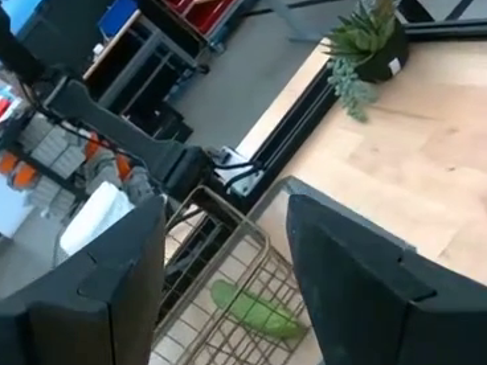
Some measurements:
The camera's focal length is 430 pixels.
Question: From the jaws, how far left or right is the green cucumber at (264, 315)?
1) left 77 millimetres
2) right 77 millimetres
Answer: 2)

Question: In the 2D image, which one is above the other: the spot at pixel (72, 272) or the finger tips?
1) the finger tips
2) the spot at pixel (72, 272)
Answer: 1)

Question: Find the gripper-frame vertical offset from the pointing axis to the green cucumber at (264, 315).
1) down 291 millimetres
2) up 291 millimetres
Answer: 1)

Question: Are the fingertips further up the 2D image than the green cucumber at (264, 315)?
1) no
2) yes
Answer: 2)

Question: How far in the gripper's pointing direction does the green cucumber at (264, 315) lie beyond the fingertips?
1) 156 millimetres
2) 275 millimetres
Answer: 2)

